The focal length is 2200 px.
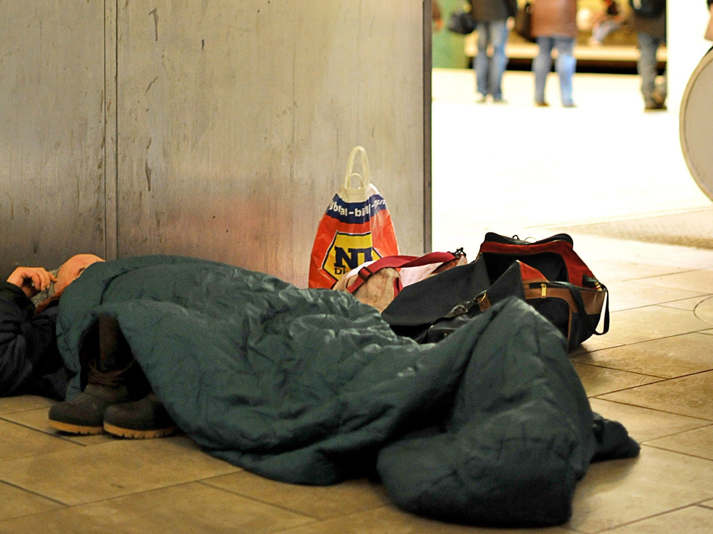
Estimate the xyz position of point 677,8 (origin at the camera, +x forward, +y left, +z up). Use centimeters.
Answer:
(2412, -353, 285)

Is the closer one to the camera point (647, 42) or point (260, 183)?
point (260, 183)

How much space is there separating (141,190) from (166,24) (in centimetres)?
59

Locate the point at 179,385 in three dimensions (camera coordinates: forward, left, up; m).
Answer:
(4.91, 0.40, -0.26)

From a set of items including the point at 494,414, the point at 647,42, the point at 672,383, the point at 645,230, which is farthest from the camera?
the point at 647,42

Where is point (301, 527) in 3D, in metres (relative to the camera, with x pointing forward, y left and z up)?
(4.00, 0.10, -0.47)

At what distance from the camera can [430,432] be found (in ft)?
14.8

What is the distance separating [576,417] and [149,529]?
2.97 feet

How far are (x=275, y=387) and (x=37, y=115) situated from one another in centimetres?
253

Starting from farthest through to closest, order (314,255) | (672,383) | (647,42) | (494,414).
(647,42), (314,255), (672,383), (494,414)

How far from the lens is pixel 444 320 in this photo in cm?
627

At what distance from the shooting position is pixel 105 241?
752 cm

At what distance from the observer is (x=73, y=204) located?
7355mm

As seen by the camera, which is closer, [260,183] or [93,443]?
[93,443]

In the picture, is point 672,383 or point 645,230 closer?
point 672,383

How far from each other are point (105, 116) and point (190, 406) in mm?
2759

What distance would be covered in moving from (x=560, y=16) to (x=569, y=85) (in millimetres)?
1921

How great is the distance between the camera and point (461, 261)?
7.41m

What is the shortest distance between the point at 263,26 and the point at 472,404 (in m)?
4.04

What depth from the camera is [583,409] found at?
4430mm

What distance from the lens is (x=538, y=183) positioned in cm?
1537

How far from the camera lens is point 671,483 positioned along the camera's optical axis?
4500mm

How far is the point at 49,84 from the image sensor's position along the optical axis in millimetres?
7164
